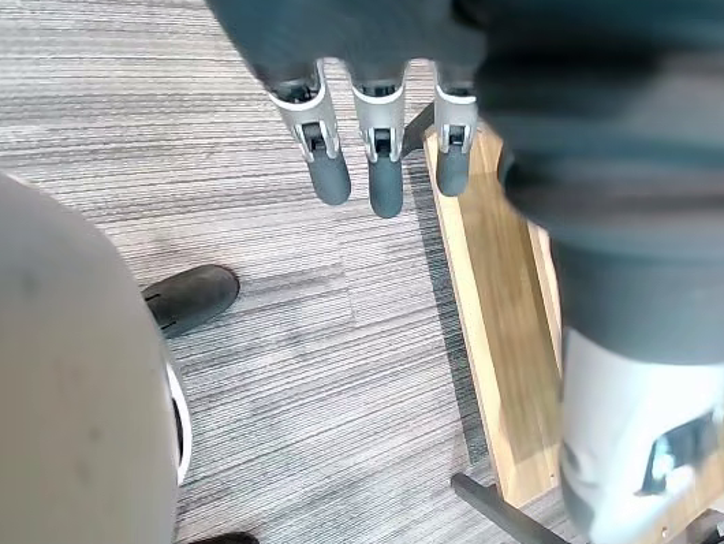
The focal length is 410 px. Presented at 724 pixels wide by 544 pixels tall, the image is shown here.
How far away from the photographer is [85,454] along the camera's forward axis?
3.94 inches

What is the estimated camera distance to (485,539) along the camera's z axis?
0.657m

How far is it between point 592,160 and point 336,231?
56.1cm

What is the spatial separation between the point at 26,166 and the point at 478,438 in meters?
0.699

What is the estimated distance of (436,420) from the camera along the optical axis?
640 mm

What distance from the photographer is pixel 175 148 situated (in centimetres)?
53.3

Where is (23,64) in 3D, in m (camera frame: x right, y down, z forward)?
(-0.367, -0.226, 0.484)

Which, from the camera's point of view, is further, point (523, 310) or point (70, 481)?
point (523, 310)

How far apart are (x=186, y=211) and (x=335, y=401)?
317 mm

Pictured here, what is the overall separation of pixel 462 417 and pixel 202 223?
48.2 centimetres

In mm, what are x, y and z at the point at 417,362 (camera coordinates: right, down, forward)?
(87, 141, 635)

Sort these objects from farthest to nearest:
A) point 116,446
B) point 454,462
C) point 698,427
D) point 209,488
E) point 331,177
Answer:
point 454,462, point 209,488, point 331,177, point 116,446, point 698,427

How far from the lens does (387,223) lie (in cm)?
63.4

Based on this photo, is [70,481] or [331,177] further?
[331,177]

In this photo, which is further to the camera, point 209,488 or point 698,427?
point 209,488

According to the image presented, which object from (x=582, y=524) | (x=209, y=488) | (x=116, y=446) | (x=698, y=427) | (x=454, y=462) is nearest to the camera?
(x=698, y=427)

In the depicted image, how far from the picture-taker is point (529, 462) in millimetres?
568

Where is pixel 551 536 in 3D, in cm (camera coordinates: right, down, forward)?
(22.1, 30.9, 46.4)

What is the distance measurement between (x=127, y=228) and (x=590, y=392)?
1.799 ft

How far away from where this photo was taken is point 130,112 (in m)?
0.518

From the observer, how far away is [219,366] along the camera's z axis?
0.535 metres

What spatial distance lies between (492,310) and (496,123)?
0.544 m

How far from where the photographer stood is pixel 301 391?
57.0 cm
